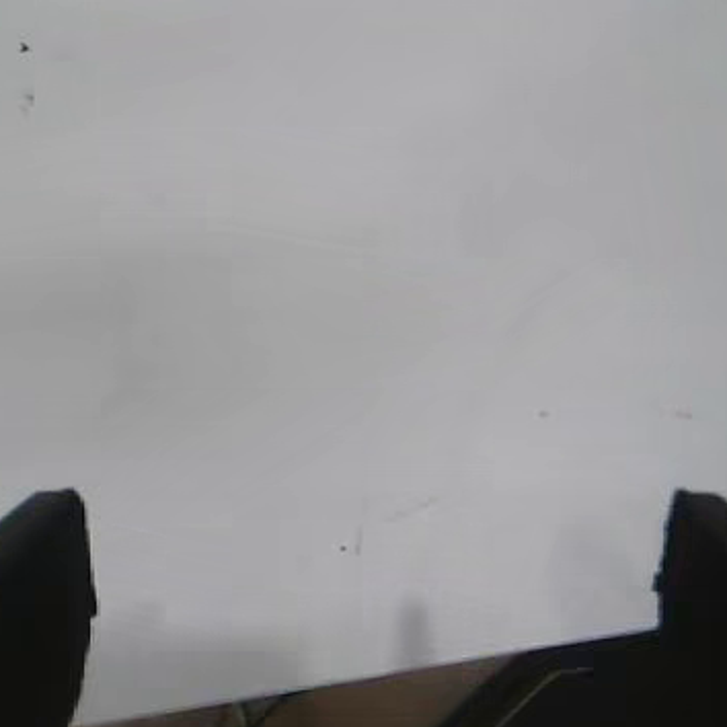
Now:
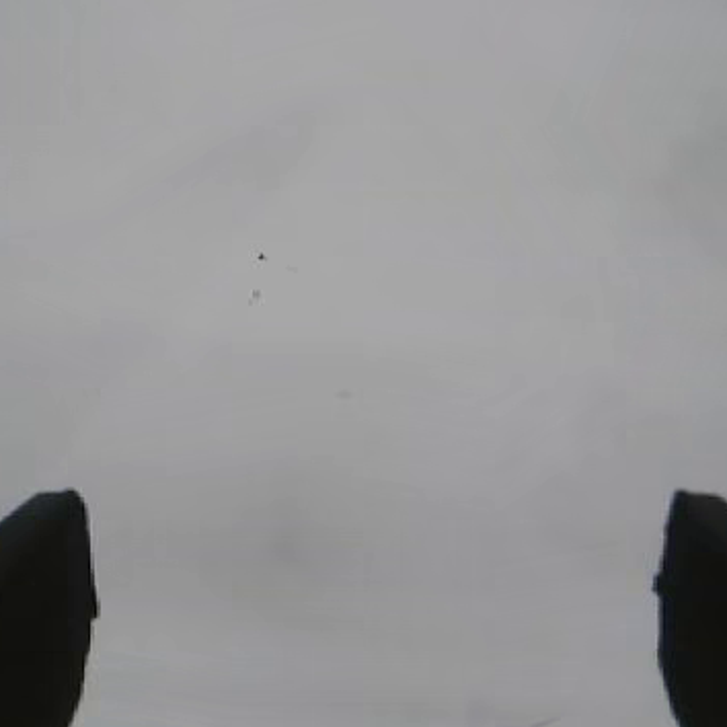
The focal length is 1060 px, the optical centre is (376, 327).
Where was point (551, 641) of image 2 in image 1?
[430, 422]
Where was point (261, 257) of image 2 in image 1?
[24, 48]
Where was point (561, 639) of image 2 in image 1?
[440, 417]
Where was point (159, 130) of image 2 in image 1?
out of view
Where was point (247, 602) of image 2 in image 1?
[102, 453]
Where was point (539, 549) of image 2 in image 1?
[402, 327]
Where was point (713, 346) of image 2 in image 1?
[556, 54]
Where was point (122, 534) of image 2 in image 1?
out of view
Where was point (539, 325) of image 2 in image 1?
[362, 69]
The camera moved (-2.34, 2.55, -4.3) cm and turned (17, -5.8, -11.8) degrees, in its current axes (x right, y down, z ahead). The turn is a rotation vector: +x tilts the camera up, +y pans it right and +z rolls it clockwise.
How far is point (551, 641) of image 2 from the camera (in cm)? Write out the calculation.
In image 1: (430, 422)
Lens distortion: small
Corrected for the turn = (430, 422) rotated by (-17, 5.8, 11.8) degrees = (490, 780)
Parallax in y = 780 - 641 = 139 px
Pixels from centre = 780 - 327 = 453 px
Depth = (focal length * move down - pixels from centre * move ahead) / parallax = (1060 * 2.55 - 453 * (-4.3)) / 139 = (2703 - (-1947.9)) / 139 = 4650.9 / 139 = 33.5 cm
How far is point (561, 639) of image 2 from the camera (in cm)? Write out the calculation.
In image 1: (440, 417)
Lens distortion: small
Corrected for the turn = (440, 417) rotated by (-17, 5.8, 11.8) degrees = (502, 777)
Parallax in y = 777 - 639 = 138 px
Pixels from centre = 777 - 327 = 450 px
Depth = (focal length * move down - pixels from centre * move ahead) / parallax = (1060 * 2.55 - 450 * (-4.3)) / 138 = (2703 - (-1935)) / 138 = 4638 / 138 = 33.6 cm
